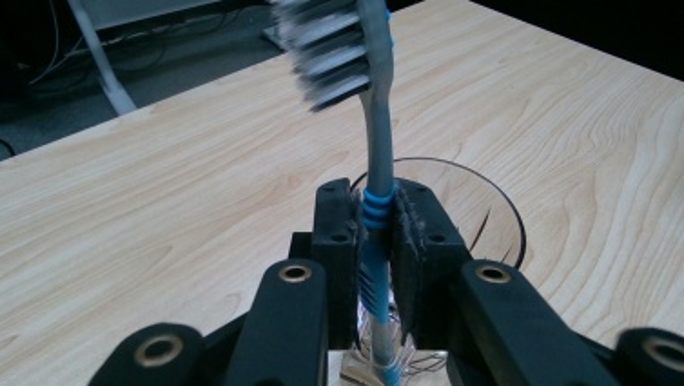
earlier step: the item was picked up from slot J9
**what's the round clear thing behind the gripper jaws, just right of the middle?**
a glass or clear cup

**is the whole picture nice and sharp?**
no, it's a bit soft and the bristles near the top look blurry.

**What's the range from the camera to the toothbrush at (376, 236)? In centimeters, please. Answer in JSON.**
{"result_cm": 10.0}

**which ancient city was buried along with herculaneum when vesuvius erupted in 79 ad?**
pompeii

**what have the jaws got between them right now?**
a blue and grey toothbrush

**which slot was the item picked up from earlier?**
it was picked up from slot J9.

